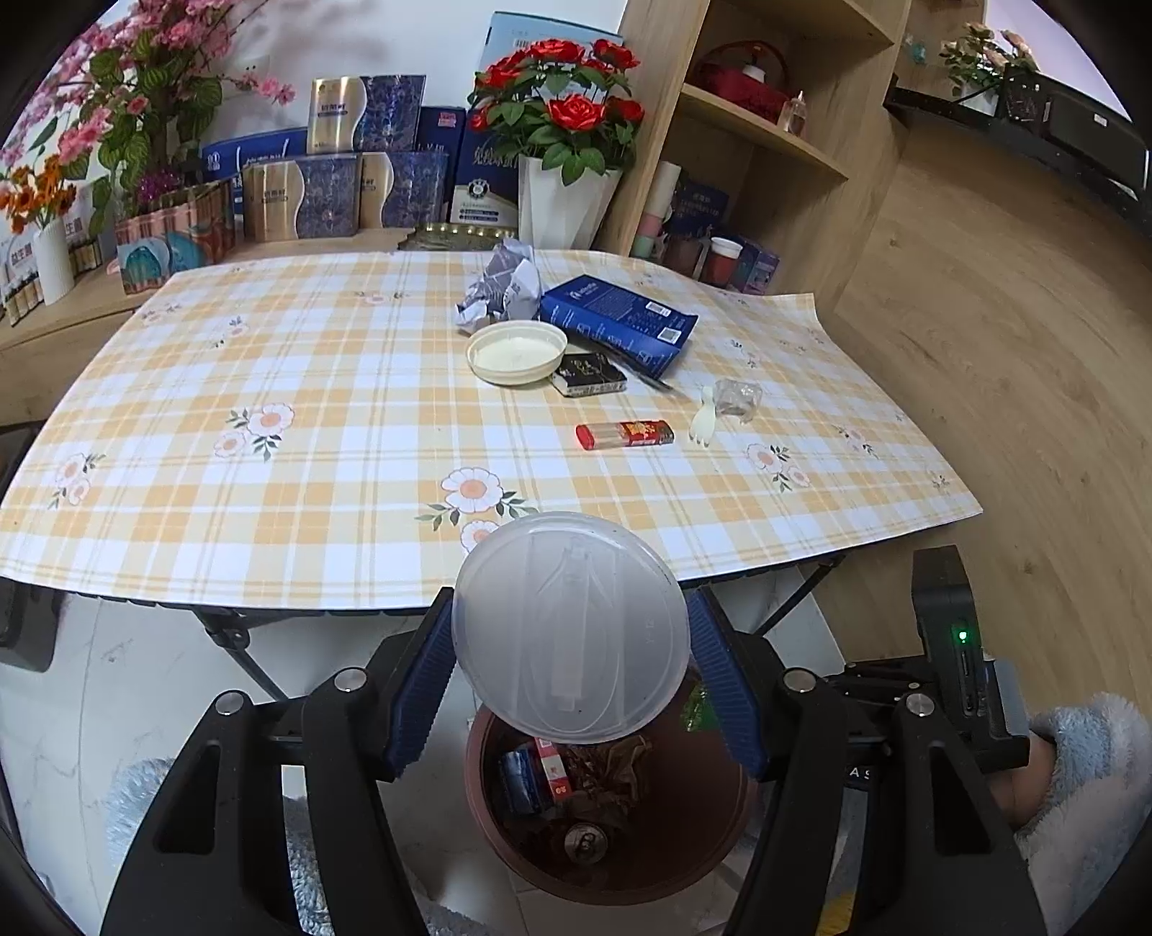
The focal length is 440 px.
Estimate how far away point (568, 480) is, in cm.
31.1
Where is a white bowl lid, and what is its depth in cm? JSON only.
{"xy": [516, 351], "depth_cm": 40.6}
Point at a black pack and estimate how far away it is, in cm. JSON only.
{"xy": [587, 374], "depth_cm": 38.5}
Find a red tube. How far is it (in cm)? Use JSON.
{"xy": [625, 434], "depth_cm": 34.8}
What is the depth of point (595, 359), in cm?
41.1
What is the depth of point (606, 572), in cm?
12.7
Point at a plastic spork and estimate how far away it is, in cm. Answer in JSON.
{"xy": [701, 424], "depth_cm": 39.8}
